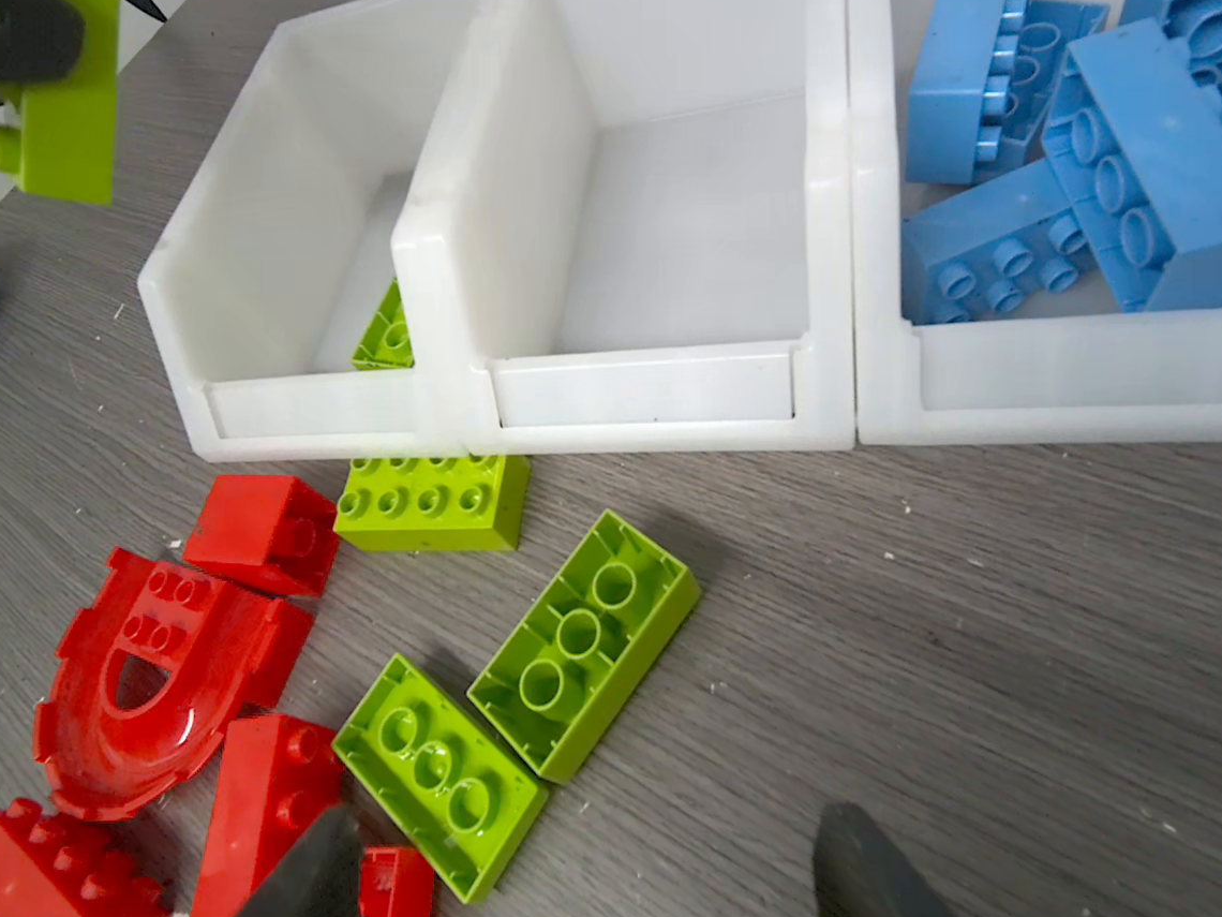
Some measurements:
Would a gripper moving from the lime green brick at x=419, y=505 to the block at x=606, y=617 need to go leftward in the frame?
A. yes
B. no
B
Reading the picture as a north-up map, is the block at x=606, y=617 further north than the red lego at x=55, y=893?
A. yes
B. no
A
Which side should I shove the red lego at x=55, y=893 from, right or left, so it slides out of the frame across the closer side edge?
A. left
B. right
B
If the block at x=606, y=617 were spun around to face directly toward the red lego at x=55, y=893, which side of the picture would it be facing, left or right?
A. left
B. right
A
